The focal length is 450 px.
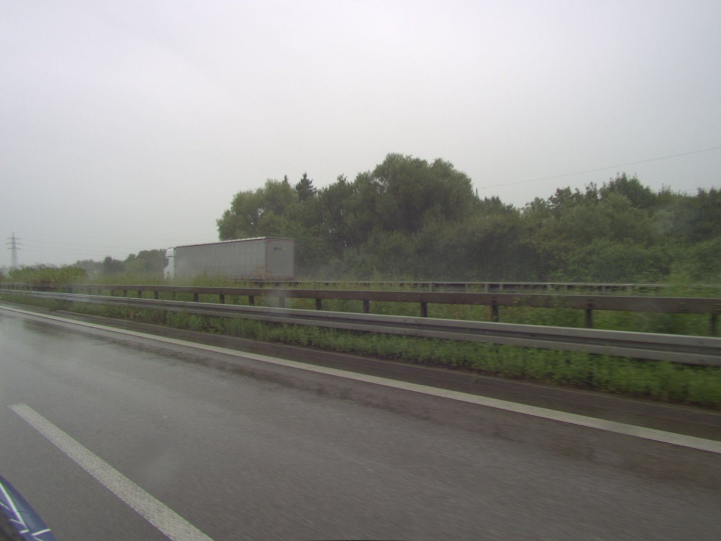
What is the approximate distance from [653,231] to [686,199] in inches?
680

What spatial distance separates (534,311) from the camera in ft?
20.7

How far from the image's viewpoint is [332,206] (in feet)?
173

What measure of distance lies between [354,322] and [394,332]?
1.01 meters

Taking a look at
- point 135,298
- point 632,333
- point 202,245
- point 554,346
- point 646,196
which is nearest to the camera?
point 632,333

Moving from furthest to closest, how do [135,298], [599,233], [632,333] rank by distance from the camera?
[599,233]
[135,298]
[632,333]

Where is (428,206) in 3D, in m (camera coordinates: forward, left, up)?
(48.13, -7.26, 6.70)

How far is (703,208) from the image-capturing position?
143 feet

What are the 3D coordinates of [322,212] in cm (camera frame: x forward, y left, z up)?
(5561, 465, 705)

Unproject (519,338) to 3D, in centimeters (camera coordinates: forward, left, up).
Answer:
(625, -222, -91)

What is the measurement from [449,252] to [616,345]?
27.8 meters

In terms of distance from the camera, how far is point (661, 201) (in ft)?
156

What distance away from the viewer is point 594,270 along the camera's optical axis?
26668 mm

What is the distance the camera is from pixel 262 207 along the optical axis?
6293 cm

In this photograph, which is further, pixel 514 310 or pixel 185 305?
pixel 185 305

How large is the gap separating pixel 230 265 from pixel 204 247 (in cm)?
431

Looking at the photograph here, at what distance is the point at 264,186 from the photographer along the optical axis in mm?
62226

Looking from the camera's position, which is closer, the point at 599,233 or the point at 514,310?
the point at 514,310

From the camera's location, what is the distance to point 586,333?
5.71 m

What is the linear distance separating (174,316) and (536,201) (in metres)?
75.1

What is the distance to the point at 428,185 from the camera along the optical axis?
4554cm

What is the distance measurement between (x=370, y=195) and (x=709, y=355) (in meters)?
43.9

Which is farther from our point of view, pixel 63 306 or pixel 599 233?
pixel 599 233
